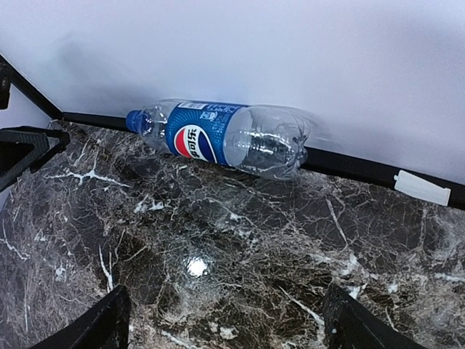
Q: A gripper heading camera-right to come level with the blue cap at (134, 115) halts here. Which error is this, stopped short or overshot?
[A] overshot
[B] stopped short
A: A
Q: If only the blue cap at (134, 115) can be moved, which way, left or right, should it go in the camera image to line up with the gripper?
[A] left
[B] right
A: B
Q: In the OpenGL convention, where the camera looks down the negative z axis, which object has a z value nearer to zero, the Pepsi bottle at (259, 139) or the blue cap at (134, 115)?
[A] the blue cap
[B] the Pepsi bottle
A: B
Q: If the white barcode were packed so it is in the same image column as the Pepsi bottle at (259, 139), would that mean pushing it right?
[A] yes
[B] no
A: A
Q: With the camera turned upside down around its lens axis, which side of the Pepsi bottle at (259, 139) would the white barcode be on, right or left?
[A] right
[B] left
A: A
